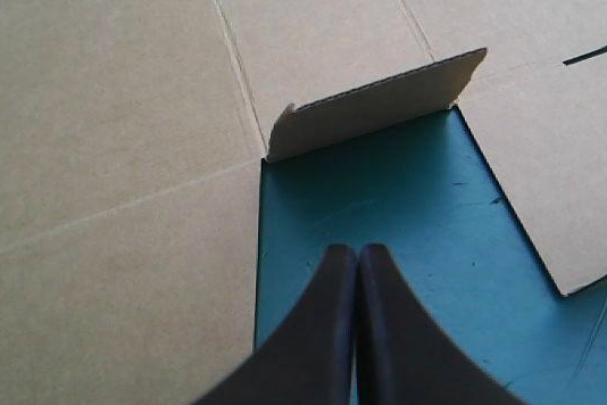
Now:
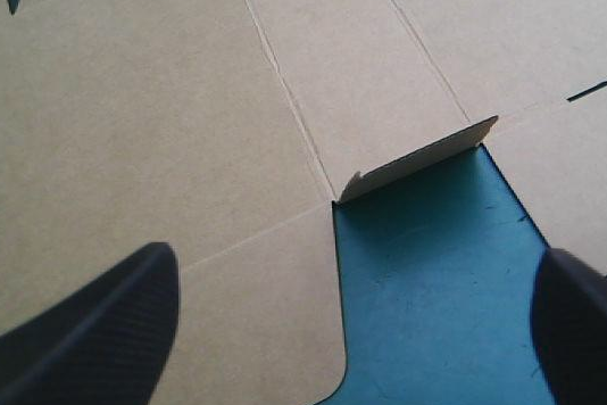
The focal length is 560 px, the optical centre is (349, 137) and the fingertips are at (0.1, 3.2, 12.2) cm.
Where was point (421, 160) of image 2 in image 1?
[378, 110]
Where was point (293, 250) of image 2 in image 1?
[204, 216]
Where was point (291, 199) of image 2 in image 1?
[210, 152]
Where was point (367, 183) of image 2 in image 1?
[304, 127]
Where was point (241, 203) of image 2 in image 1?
[145, 151]
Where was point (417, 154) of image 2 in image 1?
[372, 89]
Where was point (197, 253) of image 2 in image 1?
[77, 209]
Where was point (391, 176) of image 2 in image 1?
[338, 130]
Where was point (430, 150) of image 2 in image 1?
[390, 87]
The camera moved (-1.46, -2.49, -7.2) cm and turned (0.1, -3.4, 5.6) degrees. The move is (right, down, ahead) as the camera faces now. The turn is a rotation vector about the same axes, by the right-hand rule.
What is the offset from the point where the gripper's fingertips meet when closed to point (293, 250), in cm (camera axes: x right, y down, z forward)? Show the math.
Match in image 1: (204, 216)
Lens distortion: small
With the camera's turn undone = (204, 216) rotated by (-0.1, 3.4, -5.6) degrees = (247, 228)
Parallax in x = 247 - 293 = -46 px
Pixels from centre = 247 - 349 = -102 px
Depth = (focal length × move right - pixels from centre × move ahead) / parallax = (560 × (-1.46) - (-102) × (-7.2)) / (-46) = (-817.6 - 734.4) / (-46) = -1552 / (-46) = 33.7 cm
Right of the camera = (x - centre x) × depth / focal length = (293 - 349) × 33.7 / 560 = -3.4 cm
Down from the camera = (y - centre y) × depth / focal length = (250 - 137) × 33.7 / 560 = 6.8 cm
From the fingertips = (right, down, depth) - fingertips = (-3.4, 6.8, 33.7) - (0.1, 3.2, 12.2) = (-3.5, 3.6, 21.5) cm
Between the fingers? no
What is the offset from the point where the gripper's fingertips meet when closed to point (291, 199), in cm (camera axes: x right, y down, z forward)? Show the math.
Match in image 1: (210, 152)
Lens distortion: small
With the camera's turn undone = (210, 152) rotated by (-0.1, 3.4, -5.6) degrees = (247, 164)
Parallax in x = 247 - 291 = -44 px
Pixels from centre = 247 - 349 = -102 px
Depth = (focal length × move right - pixels from centre × move ahead) / parallax = (560 × (-1.46) - (-102) × (-7.2)) / (-44) = (-817.6 - 734.4) / (-44) = -1552 / (-44) = 35.3 cm
Right of the camera = (x - centre x) × depth / focal length = (291 - 349) × 35.3 / 560 = -3.7 cm
Down from the camera = (y - centre y) × depth / focal length = (199 - 137) × 35.3 / 560 = 3.9 cm
From the fingertips = (right, down, depth) - fingertips = (-3.7, 3.9, 35.3) - (0.1, 3.2, 12.2) = (-3.8, 0.7, 23.1) cm
Between the fingers? no
